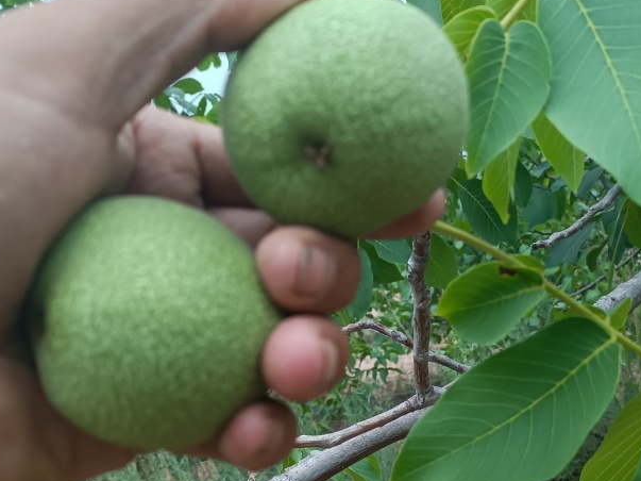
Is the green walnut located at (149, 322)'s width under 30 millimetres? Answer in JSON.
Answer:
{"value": false}
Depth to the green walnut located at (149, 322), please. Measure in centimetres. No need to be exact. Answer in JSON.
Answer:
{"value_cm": 20}
